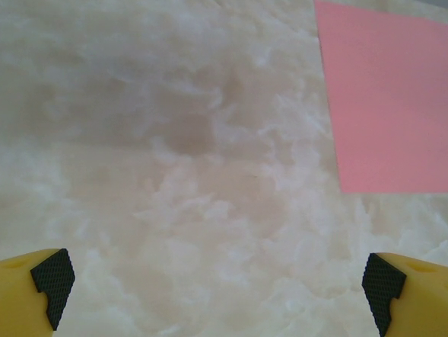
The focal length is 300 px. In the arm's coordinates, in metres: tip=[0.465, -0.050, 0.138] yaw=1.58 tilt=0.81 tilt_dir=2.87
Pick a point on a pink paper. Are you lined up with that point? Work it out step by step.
Pink paper: pixel (393, 68)
Going straight down, the gripper lands at: (166, 259)
Error right in the picture ≈ 0.221 m
Error up in the picture ≈ 0.188 m
Picture right, in the arm's axes = (cos(yaw), sin(yaw)) = (cos(1.58), sin(1.58)) = (-0.009, 1.000)
Picture up, in the arm's axes = (-sin(yaw), cos(yaw)) = (-1.000, -0.009)
Move = error right × picture right + error up × picture up = 0.221 × (-0.009, 1.000) + 0.188 × (-1.000, -0.009) = (-0.190, 0.219) m
Goal = tip + move = (0.465, -0.050) + (-0.190, 0.219) = (0.275, 0.169) m
Length of the move = √((-0.190)² + 0.219²) = 0.290 m
Lined up (within 0.02 m)? 0.290 ≥ 0.02, so no
